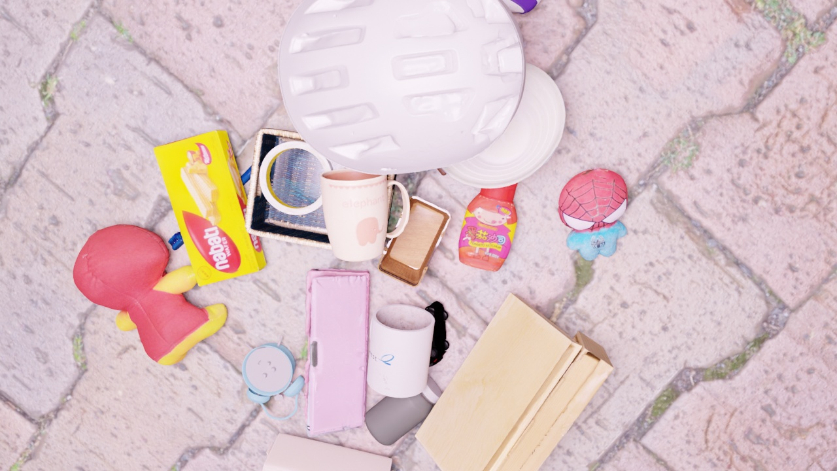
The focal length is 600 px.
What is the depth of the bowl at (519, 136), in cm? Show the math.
Opposite edges: (549, 76), (464, 184)
Real size ≈ 18.0 cm
Size in pixels = √((549 − 464)² + (184 − 76)²) = 137 px
Distance from the camera = focal length × real size ÷ size in pixels = 600 × 18.0 ÷ 137 = 78.8 cm
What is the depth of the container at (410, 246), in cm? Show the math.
Opposite edges: (433, 204), (396, 279)
Real size ≈ 11.5 cm
Size in pixels = √((433 − 396)² + (279 − 204)²) = 84 px
Distance from the camera = focal length × real size ÷ size in pixels = 600 × 11.5 ÷ 84 = 82.1 cm
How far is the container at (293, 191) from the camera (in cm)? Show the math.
Opposite edges: (289, 131), (289, 242)
Real size ≈ 15.2 cm
Size in pixels = 242 − 131 = 111 px
Distance from the camera = focal length × real size ÷ size in pixels = 600 × 15.2 ÷ 111 = 82.2 cm
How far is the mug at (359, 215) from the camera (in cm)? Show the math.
Opposite edges: (357, 171), (357, 262)
Real size ≈ 11.3 cm
Size in pixels = 262 − 171 = 91 px
Distance from the camera = focal length × real size ÷ size in pixels = 600 × 11.3 ÷ 91 = 74.5 cm
